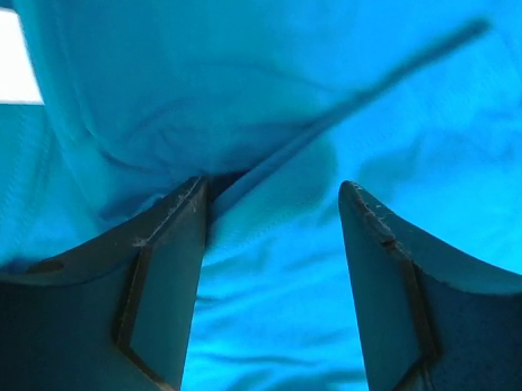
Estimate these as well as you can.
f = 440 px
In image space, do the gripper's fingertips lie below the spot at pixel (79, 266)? no
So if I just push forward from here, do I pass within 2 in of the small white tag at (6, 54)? no
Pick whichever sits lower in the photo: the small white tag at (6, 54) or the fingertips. the fingertips
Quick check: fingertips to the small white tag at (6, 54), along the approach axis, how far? 1.6 cm
